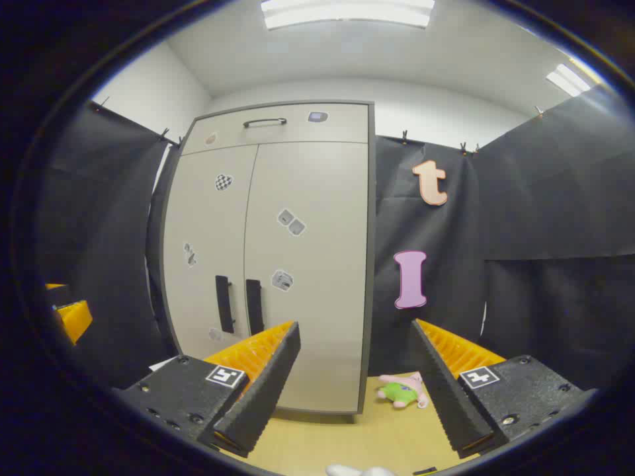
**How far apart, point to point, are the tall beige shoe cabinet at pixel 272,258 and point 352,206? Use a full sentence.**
The straight-line distance between the tall beige shoe cabinet at pixel 272,258 and point 352,206 is 8.0 in.

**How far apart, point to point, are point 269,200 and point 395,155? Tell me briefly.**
The straight-line distance between point 269,200 and point 395,155 is 35.1 in.

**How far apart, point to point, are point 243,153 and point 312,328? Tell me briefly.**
The straight-line distance between point 243,153 and point 312,328 is 19.1 in.

